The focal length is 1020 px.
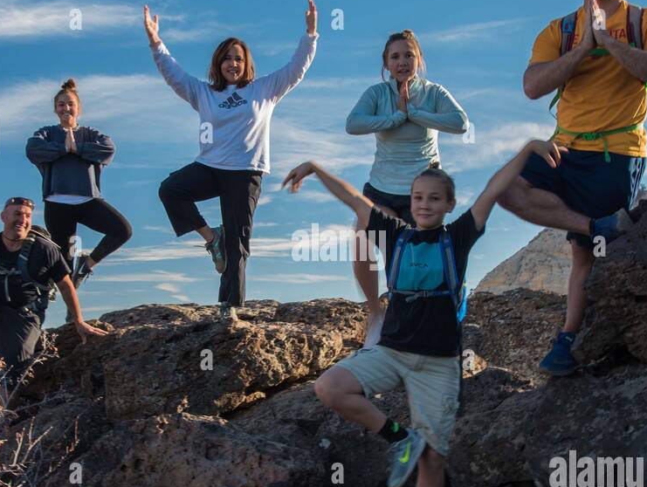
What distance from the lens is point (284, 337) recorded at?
8932mm

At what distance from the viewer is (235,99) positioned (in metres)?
8.92

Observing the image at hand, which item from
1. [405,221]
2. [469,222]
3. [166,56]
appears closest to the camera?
[469,222]

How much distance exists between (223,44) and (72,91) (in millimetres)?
1692

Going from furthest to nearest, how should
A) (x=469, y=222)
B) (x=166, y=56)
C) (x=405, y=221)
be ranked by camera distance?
(x=166, y=56) > (x=405, y=221) > (x=469, y=222)

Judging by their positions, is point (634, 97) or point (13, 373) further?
point (13, 373)

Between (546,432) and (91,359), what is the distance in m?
4.92

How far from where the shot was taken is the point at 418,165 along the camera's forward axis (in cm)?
764

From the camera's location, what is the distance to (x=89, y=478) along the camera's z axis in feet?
24.0

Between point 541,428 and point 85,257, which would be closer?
point 541,428

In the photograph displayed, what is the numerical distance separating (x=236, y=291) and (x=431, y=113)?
98.5 inches

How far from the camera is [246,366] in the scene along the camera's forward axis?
861cm

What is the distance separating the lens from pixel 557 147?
6.46 meters

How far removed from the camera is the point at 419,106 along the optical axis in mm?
7671

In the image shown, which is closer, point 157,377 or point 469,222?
point 469,222

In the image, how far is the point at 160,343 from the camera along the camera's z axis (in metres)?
8.73

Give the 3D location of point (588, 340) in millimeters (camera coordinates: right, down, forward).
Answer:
(1708, 628, 6536)

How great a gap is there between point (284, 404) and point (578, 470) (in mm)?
2940

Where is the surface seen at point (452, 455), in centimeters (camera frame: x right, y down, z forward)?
(91, 149, 710)

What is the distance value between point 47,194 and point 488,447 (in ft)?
16.4

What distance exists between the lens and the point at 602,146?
6480 millimetres

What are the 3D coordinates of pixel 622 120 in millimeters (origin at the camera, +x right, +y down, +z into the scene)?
(1893, -780, 6454)

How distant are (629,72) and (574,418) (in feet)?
7.18
